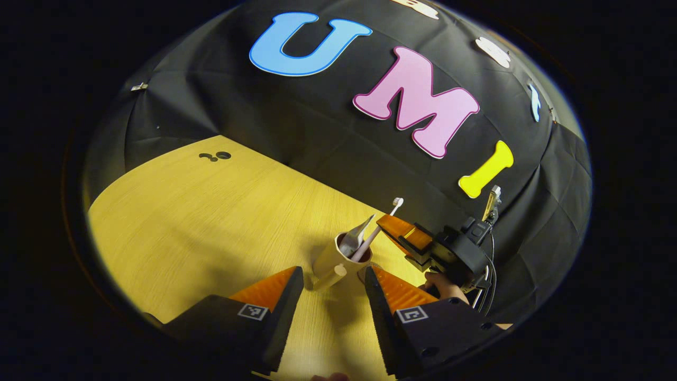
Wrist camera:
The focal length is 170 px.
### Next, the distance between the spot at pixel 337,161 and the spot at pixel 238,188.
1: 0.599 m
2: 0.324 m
2

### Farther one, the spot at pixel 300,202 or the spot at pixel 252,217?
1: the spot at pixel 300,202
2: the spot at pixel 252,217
1

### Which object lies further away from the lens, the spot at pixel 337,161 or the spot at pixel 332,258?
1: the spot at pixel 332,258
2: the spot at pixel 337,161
2

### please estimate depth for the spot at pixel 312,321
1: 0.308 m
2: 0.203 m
2

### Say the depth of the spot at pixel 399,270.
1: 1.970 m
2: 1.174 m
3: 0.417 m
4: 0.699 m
3

